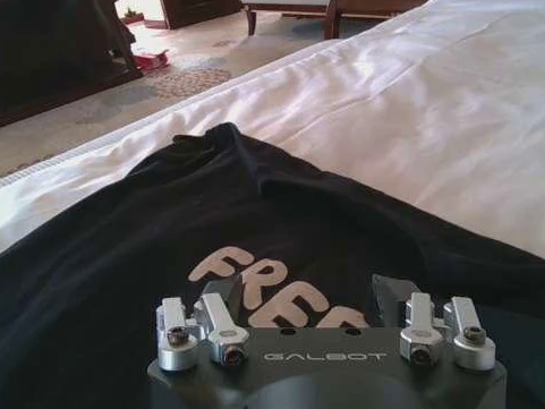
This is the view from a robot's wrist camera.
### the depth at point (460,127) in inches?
Depth: 19.9 inches.

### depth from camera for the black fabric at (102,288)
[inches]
Its depth is about 13.9 inches.

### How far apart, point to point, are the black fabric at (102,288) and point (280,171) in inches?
That's roughly 7.5 inches.

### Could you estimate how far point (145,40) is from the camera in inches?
Its depth is about 171.4 inches.

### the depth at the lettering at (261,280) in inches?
13.4 inches from the camera.

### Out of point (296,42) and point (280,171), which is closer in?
That's point (280,171).

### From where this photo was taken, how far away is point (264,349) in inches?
Approximately 5.4 inches.

